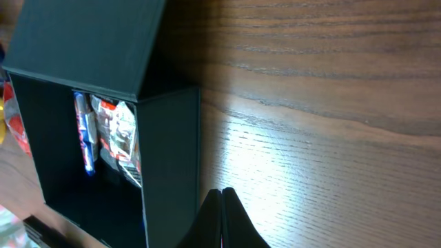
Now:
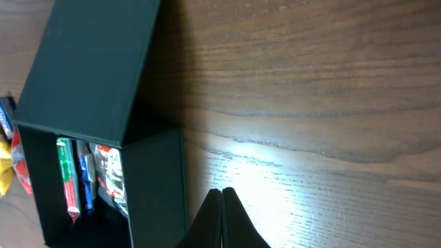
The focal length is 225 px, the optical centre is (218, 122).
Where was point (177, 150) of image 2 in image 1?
[193, 111]
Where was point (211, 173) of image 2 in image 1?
[228, 139]
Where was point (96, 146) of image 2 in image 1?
[100, 103]
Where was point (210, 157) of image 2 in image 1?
[230, 121]
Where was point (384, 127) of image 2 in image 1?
out of view
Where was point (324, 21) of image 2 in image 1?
out of view
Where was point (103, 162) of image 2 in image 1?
[107, 121]
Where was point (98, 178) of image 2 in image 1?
[101, 139]
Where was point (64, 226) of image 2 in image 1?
[65, 185]
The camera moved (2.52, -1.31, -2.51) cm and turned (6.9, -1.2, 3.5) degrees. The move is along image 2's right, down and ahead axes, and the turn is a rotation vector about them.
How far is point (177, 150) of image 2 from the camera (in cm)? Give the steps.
Same point in image 1: (193, 111)
Lens distortion: small
With the camera's turn undone = (193, 111) rotated by (-6.9, 1.2, -3.5) degrees = (198, 140)
Shift in x = 198 - 177 = 21 px
Pixels from centre = 198 - 218 = -20 px
Depth = (focal length * move right - pixels from centre * move ahead) / shift = (225 * 2.52 - (-20) * (-2.51)) / 21 = (567 - 50.2) / 21 = 516.8 / 21 = 24.6 cm
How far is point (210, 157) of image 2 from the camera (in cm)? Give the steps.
Same point in image 1: (230, 121)
Lens distortion: small
With the camera's turn undone = (230, 121) rotated by (-6.9, 1.2, -3.5) degrees = (236, 147)
Shift in x = 236 - 210 = 26 px
Pixels from centre = 236 - 218 = 18 px
Depth = (focal length * move right - pixels from centre * move ahead) / shift = (225 * 2.52 - 18 * (-2.51)) / 26 = (567 - (-45.18)) / 26 = 612.18 / 26 = 23.5 cm
